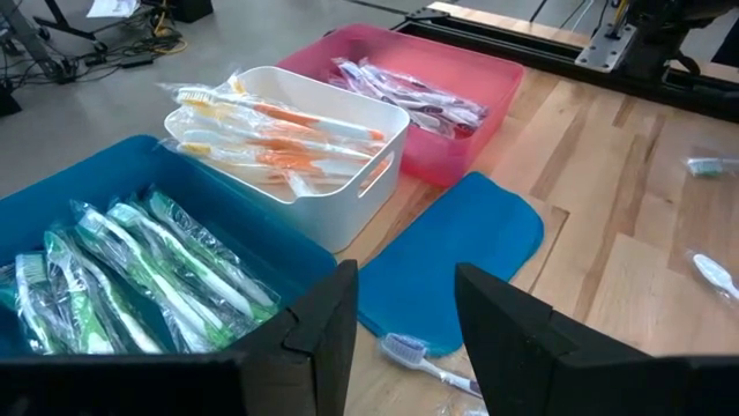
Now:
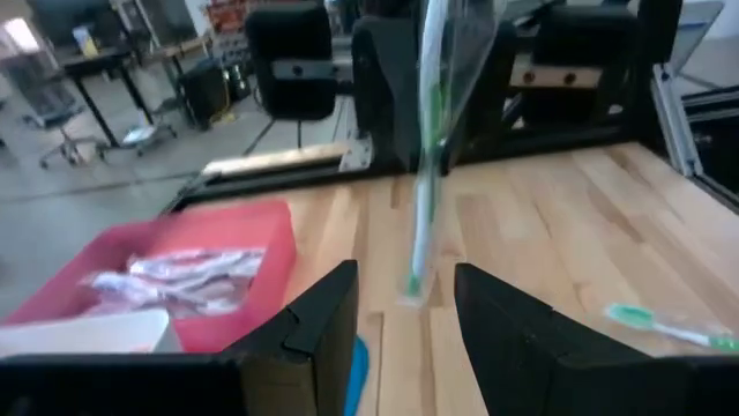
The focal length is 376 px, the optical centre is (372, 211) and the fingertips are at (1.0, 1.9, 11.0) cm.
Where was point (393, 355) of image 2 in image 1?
[564, 247]
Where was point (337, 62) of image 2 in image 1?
out of view
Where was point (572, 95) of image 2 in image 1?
out of view
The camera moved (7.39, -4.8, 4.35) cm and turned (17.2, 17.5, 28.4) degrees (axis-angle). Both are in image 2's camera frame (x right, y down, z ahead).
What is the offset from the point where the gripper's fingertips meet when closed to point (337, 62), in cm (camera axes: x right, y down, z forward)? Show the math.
Match in image 1: out of view, so can't triangulate
Estimated depth ≈ 19.5 cm
Right of the camera = (x − centre x) × depth / focal length = (337 − 372) × 19.5 / 376 = -1.8 cm
Down from the camera = (y − centre y) × depth / focal length = (62 − 211) × 19.5 / 376 = -7.7 cm
Offset = (right, down, depth) − fingertips = (-1.8, -7.7, 19.5) − (1.0, 1.9, 11.0) = (-2.8, -9.6, 8.5) cm
Is that point where the fingertips would close? no
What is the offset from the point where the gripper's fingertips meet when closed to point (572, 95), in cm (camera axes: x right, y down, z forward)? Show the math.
Match in image 1: out of view, so can't triangulate
Estimated depth ≈ 19.0 cm
Right of the camera = (x − centre x) × depth / focal length = (572 − 372) × 19.0 / 376 = 10.1 cm
Down from the camera = (y − centre y) × depth / focal length = (95 − 211) × 19.0 / 376 = -5.9 cm
Offset = (right, down, depth) − fingertips = (10.1, -5.9, 19.0) − (1.0, 1.9, 11.0) = (9.1, -7.8, 8.0) cm
Is that point where the fingertips would close? no
